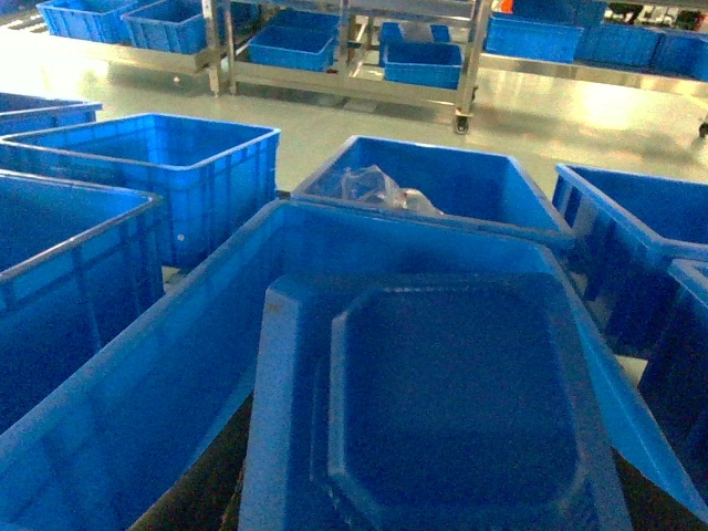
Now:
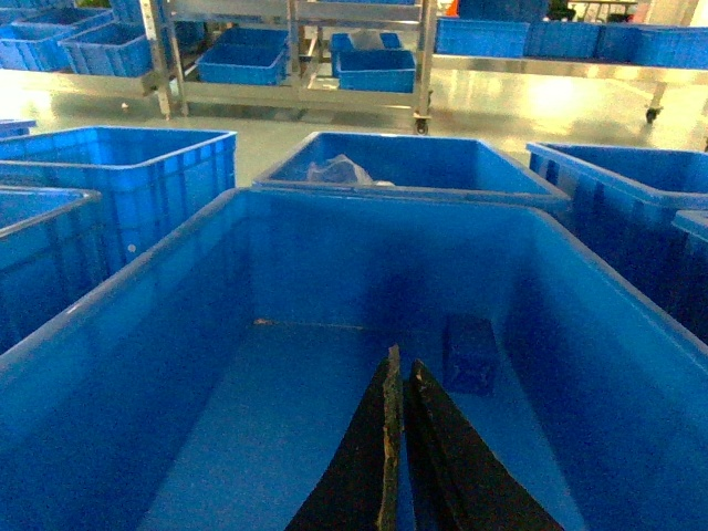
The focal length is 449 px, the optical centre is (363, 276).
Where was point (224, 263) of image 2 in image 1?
[261, 268]
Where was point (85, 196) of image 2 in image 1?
[150, 199]
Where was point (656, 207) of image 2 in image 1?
[656, 253]
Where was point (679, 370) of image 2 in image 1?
[615, 414]
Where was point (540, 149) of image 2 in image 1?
[566, 173]
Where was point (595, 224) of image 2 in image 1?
[605, 256]
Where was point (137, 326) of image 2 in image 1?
[191, 326]
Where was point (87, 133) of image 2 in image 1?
[146, 119]
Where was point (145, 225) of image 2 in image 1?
[194, 218]
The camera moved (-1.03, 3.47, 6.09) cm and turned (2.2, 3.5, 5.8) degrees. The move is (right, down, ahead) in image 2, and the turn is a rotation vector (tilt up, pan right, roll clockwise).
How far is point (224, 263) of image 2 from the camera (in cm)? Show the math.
Match in image 1: (261, 268)
Lens distortion: small
With the camera's turn undone = (261, 268) rotated by (-2.2, -3.5, -5.8) degrees = (232, 297)
Parallax in y = 297 - 263 = 34 px
Pixels from centre = 297 - 276 = 21 px
Depth = (focal length · move down - pixels from centre · move ahead) / parallax = (449 · 3.47 - 21 · 6.09) / 34 = (1558.03 - 127.89) / 34 = 1430.14 / 34 = 42.1 cm
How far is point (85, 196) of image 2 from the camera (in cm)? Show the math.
Match in image 1: (150, 199)
Lens distortion: small
With the camera's turn undone = (150, 199) rotated by (-2.2, -3.5, -5.8) degrees = (110, 238)
Parallax in y = 238 - 196 = 42 px
Pixels from centre = 238 - 276 = -38 px
Depth = (focal length · move down - pixels from centre · move ahead) / parallax = (449 · 3.47 - (-38) · 6.09) / 42 = (1558.03 - (-231.42)) / 42 = 1789.45 / 42 = 42.6 cm
